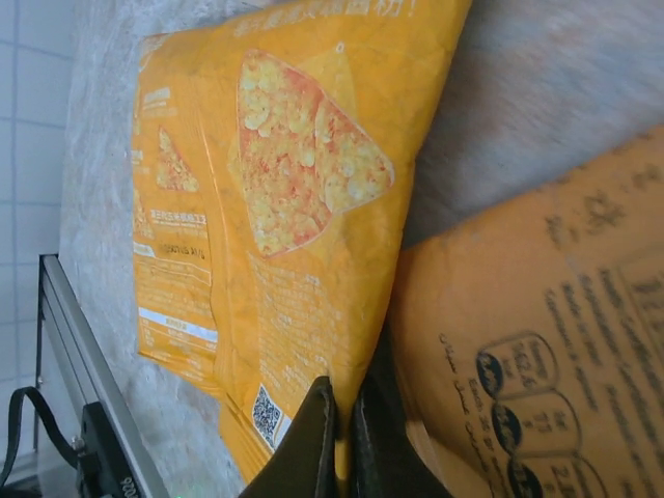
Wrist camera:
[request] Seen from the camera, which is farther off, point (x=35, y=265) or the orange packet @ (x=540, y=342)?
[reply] point (x=35, y=265)
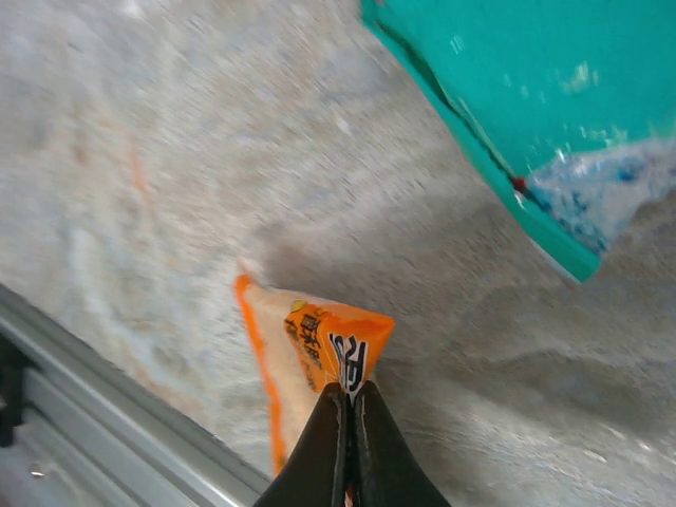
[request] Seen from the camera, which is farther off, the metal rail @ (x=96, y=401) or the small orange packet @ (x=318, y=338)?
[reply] metal rail
